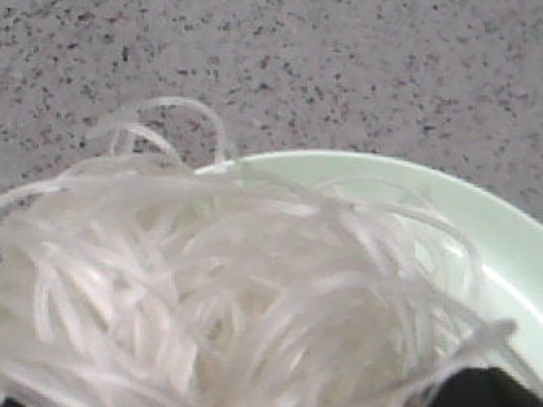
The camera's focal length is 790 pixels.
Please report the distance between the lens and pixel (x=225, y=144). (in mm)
263 mm or so.
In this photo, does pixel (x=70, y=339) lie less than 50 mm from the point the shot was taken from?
no
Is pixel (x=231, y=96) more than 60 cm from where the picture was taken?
no
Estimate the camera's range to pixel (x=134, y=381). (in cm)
It's roughly 10.2 cm from the lens.
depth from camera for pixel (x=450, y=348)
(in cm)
13.9 cm.
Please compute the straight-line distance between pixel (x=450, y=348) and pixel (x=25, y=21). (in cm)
About 21.2 cm.
